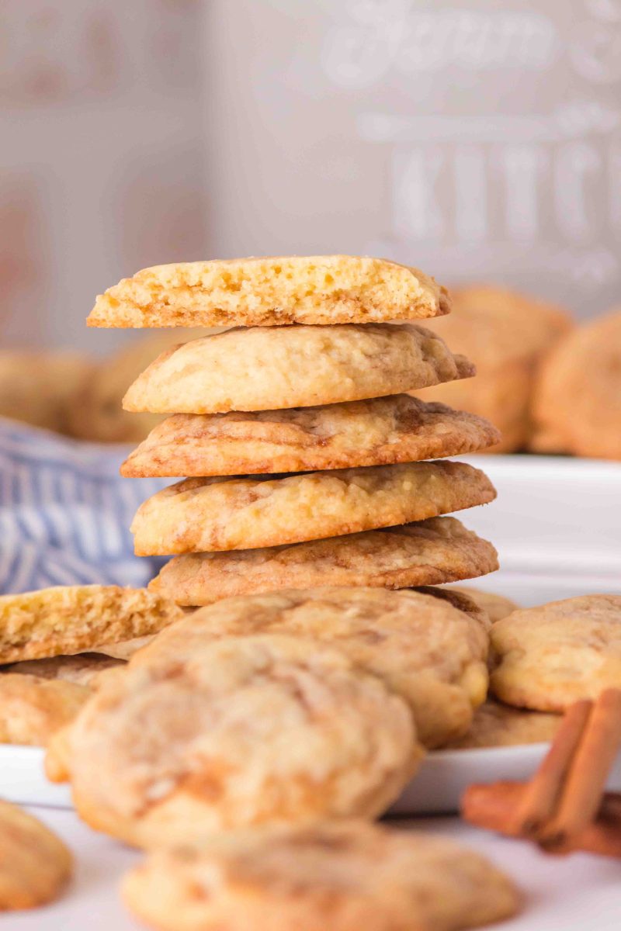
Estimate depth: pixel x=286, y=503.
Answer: 32.4 cm
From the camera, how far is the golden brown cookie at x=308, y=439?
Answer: 32.2 cm
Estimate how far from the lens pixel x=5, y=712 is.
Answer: 28.1 cm
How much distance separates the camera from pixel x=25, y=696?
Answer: 28.3 cm
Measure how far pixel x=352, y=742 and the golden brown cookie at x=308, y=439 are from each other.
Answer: 9.1 cm
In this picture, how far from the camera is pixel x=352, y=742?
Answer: 24.2 cm
